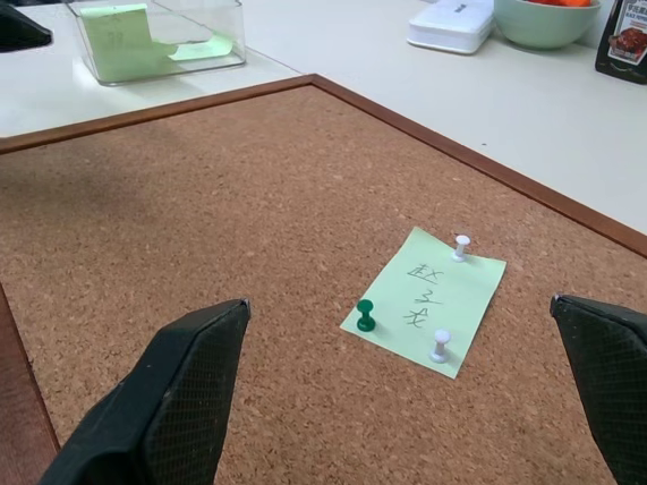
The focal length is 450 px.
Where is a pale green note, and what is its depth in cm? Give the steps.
Location: (424, 294)
Edges: (378, 274), (479, 321)
Span in pixels = √((479 - 378)² + (321 - 274)²) = 111 px
Actual span ≈ 5.0 cm
Depth = focal length × actual span / span in pixels = 450 × 5.0 / 111 = 20.3 cm
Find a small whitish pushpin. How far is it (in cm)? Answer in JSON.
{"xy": [439, 356], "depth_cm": 17.6}
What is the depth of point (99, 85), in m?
0.401
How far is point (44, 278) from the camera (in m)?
0.197
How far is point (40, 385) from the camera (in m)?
0.156
